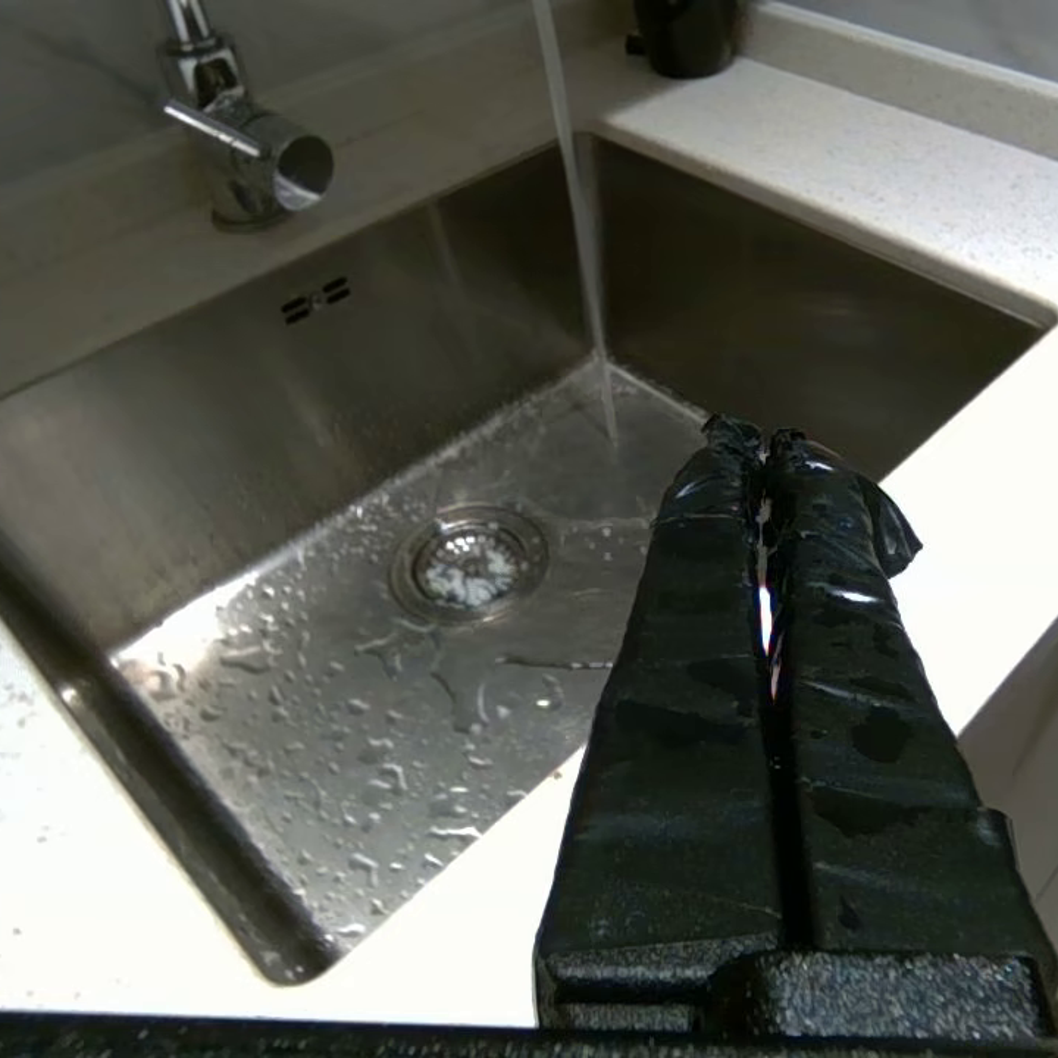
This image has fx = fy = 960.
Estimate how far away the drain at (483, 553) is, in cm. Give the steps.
Actual size ≈ 11.3 cm
Edges: (403, 606), (531, 523)
Apparent size = sqrt((531 - 403)^2 + (606 - 523)^2) = 153 px
Distance = focal length * actual size / apparent size = 960 * 11.3 / 153 = 70.9 cm
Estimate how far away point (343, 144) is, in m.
0.682
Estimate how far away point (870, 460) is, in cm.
69.4
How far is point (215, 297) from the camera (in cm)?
58.0
